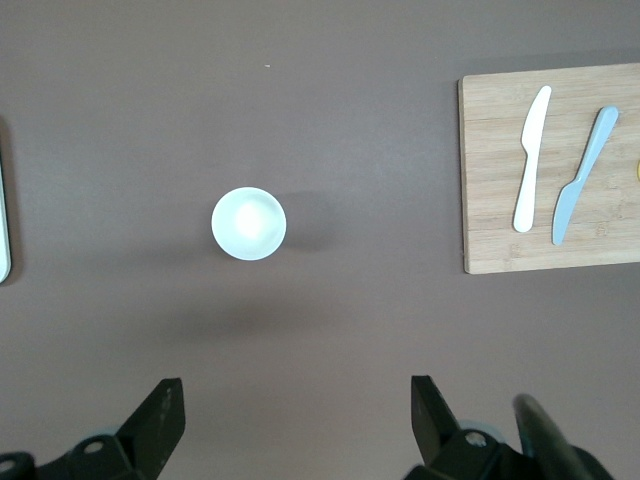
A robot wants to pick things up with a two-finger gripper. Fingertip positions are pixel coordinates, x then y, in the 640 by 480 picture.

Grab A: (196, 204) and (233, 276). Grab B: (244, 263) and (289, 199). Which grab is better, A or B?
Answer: B

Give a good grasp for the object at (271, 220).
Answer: [[241, 184], [270, 257]]

